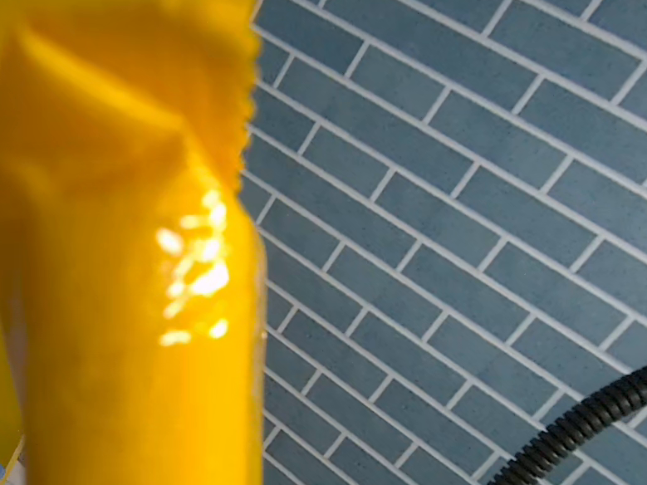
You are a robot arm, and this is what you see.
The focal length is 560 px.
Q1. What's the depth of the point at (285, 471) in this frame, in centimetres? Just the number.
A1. 67.3

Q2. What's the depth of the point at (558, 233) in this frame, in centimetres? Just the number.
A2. 64.7

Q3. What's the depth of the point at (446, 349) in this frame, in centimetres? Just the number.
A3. 65.6

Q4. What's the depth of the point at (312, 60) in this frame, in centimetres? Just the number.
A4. 67.9

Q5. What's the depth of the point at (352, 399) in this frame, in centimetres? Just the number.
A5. 66.6

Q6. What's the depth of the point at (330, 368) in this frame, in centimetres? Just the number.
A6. 66.9

